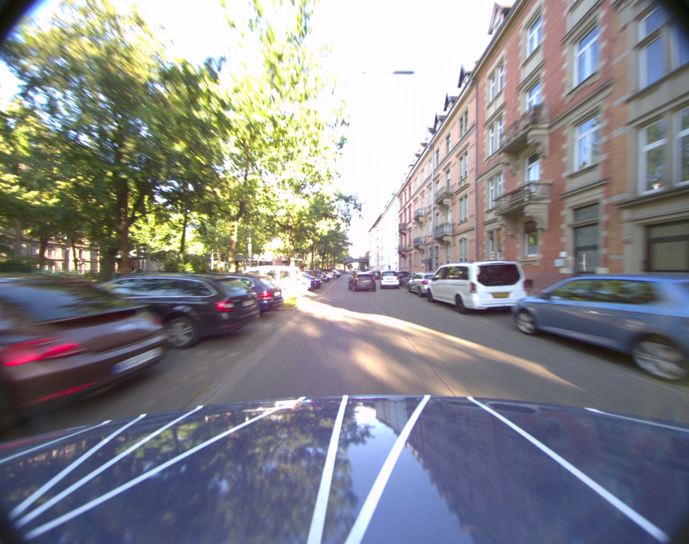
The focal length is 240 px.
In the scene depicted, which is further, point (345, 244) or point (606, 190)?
point (345, 244)

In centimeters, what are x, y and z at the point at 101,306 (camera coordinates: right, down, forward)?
(-322, 41, 319)

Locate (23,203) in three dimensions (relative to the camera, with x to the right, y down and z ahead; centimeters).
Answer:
(-1857, -407, 1393)

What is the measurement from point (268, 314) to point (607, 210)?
1289 cm

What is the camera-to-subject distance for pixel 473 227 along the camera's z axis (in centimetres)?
1898

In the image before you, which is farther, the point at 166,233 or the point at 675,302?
the point at 166,233

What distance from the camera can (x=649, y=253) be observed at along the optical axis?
8.04 m

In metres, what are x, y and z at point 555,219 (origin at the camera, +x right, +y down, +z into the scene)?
(9.89, -2.62, 11.38)

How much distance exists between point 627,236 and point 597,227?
1.49 metres

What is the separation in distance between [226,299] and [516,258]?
50.8 feet

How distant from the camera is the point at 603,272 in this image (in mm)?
9281

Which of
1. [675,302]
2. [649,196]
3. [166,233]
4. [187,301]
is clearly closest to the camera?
[675,302]

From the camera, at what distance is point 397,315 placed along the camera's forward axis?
29.4 feet

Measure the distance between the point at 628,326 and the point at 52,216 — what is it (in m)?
23.6

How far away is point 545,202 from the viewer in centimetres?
1170

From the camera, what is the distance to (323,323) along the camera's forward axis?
7965 mm

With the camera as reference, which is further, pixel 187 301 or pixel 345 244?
pixel 345 244

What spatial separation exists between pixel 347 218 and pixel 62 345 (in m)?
20.8

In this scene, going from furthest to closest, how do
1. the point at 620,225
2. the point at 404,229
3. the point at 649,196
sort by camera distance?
the point at 404,229
the point at 620,225
the point at 649,196

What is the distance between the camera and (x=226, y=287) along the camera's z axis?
17.9 ft

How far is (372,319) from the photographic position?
26.8 ft

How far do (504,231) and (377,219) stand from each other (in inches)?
2329

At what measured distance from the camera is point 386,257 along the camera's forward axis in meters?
61.7
